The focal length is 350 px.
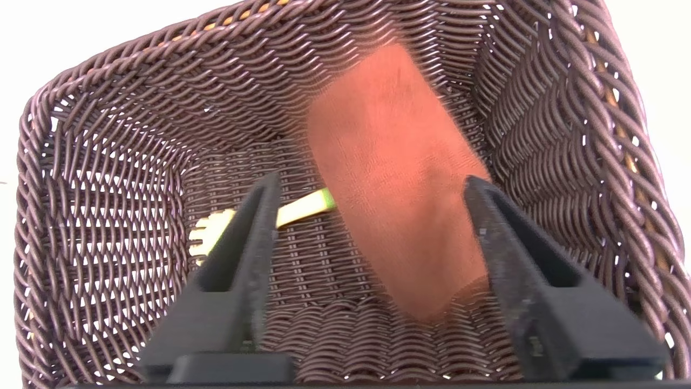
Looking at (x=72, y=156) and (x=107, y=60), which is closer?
(x=107, y=60)

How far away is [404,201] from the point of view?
160 millimetres

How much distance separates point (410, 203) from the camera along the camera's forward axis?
0.159 m

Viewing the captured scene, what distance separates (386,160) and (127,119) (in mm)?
181

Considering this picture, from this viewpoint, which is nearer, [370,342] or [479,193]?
[479,193]

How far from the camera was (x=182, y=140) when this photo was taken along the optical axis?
0.260 metres

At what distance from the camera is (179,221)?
0.894 ft

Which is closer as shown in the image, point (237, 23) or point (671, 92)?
point (237, 23)

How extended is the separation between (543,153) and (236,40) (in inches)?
6.32

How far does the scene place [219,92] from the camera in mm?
215

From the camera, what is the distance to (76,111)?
0.211 metres

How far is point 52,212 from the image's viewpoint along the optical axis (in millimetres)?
202

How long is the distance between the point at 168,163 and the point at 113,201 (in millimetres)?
50

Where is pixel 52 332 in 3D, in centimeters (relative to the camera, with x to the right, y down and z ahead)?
(-16.1, 7.5, 19.0)

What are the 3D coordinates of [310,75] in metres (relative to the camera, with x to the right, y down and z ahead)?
(-0.021, -0.072, 0.209)

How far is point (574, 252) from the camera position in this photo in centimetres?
14.7

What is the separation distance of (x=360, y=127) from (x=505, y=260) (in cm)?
9.5

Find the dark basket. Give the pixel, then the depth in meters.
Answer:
[108,161], 0.233 meters
